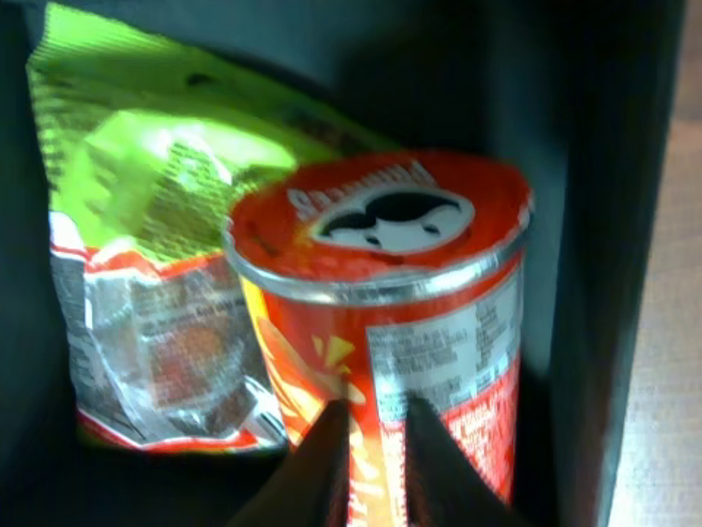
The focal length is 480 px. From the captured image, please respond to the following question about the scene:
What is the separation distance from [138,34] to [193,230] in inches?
3.06

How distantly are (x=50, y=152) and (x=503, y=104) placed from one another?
14.9 cm

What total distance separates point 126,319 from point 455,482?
4.75 inches

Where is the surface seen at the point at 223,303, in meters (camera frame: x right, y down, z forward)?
(-0.040, 0.013, 0.152)

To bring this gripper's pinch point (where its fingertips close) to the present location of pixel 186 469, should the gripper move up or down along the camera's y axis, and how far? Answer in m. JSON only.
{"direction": "down", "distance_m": 0.044}

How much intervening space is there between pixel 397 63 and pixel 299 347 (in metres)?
0.098

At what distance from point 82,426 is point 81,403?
0.037ft

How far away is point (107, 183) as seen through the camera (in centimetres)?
14.4

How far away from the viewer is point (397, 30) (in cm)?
14.7

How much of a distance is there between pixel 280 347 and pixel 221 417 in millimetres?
68

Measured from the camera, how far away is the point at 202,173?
0.148 meters

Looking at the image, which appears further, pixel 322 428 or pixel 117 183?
pixel 117 183

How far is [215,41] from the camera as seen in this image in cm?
16.3

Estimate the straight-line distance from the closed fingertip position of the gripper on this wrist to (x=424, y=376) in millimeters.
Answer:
16

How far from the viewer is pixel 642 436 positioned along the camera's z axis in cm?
16.9

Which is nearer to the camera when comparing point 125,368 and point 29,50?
point 125,368

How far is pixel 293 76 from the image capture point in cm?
16.0

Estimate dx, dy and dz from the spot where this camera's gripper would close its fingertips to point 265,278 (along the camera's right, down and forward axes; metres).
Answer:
(-0.022, -0.031, 0.004)

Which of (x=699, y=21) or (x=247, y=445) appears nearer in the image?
(x=699, y=21)

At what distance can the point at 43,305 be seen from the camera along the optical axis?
0.606ft

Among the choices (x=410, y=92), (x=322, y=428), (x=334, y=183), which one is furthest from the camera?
(x=410, y=92)

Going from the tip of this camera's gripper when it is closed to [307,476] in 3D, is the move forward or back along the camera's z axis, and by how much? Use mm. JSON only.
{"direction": "back", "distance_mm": 30}

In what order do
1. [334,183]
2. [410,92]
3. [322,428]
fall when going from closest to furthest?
[322,428] → [334,183] → [410,92]

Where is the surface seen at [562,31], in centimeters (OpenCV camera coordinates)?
(6.2, -6.8, 13.5)

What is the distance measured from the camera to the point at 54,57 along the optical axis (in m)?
0.173

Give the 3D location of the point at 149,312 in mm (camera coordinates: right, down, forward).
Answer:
(-62, 15, 150)

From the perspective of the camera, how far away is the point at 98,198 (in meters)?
0.143
